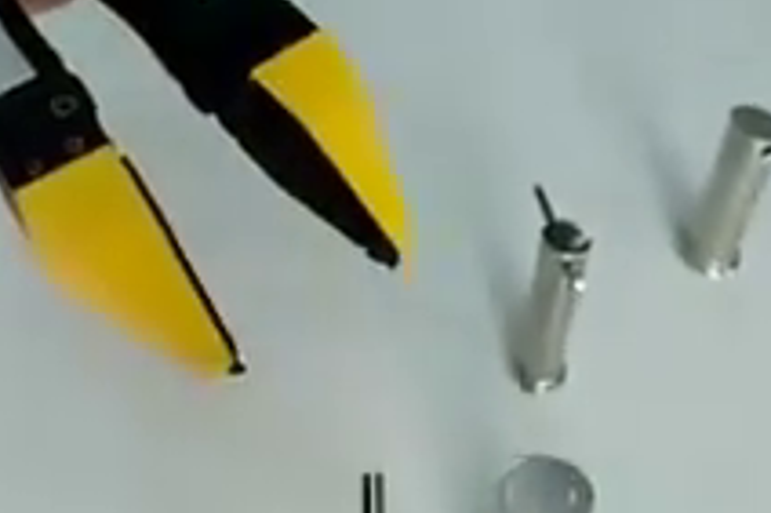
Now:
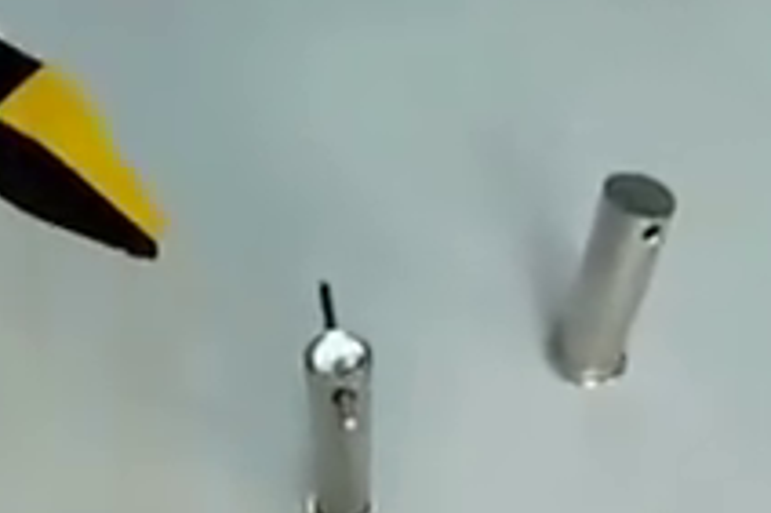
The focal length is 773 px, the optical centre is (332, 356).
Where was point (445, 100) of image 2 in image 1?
[564, 40]
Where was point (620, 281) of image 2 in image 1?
[740, 191]
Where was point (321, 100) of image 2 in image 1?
[458, 40]
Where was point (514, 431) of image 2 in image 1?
[661, 309]
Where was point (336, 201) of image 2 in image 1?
[489, 127]
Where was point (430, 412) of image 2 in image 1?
[595, 296]
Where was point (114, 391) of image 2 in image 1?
[329, 284]
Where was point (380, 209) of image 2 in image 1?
[527, 133]
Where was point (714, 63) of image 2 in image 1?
out of view
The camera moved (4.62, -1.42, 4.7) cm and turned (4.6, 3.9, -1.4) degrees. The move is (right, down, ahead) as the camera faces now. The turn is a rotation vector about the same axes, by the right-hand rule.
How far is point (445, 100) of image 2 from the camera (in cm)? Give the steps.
Same point in image 1: (564, 40)
Lens distortion: too large to triangulate
Estimated depth ≈ 32.7 cm
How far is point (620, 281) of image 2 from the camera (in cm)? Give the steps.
Same point in image 1: (740, 191)
Lens distortion: too large to triangulate
Estimated depth ≈ 19.4 cm
